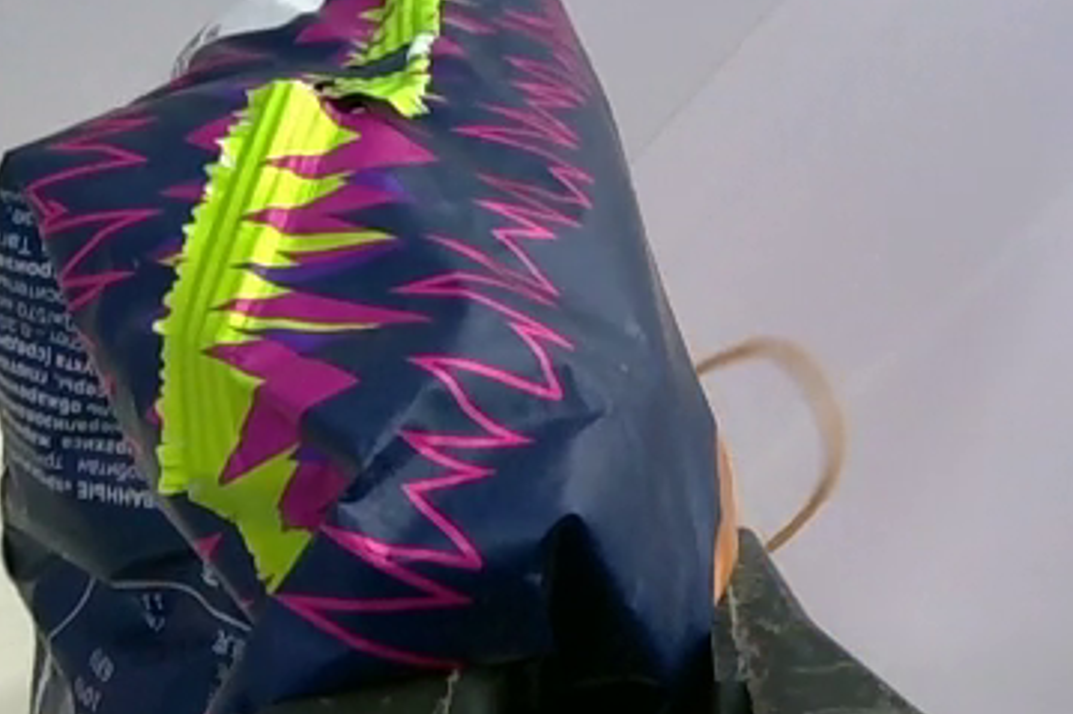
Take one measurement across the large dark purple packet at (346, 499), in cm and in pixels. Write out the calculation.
Actual size ≈ 7.6 cm
Endpoints: (6, 562), (712, 432)
Apparent size = √((712 - 6)² + (562 - 432)²) = 718 px
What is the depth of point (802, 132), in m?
0.846
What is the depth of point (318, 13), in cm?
13.2
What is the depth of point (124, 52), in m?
0.498
